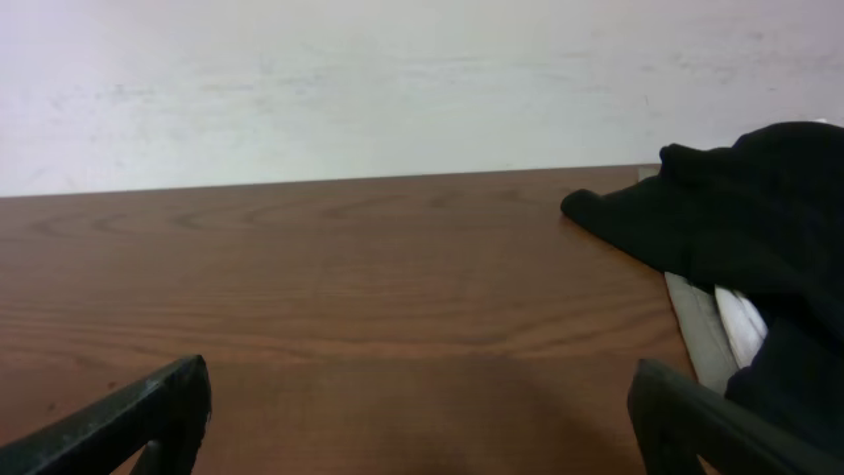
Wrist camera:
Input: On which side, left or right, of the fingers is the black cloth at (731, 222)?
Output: right
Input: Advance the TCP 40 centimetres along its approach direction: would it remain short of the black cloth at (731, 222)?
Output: no
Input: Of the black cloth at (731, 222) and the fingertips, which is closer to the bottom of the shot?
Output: the fingertips
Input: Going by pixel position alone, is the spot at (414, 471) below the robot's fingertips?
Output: yes
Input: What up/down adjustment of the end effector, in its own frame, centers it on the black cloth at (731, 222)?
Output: 7.9 centimetres down
